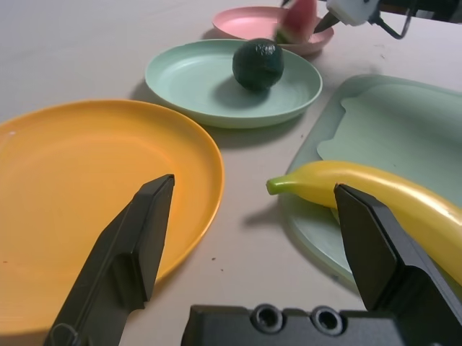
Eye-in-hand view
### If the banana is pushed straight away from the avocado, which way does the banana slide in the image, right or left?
right

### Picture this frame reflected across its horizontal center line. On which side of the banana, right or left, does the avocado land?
left

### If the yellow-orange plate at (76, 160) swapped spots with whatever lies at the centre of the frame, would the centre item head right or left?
left

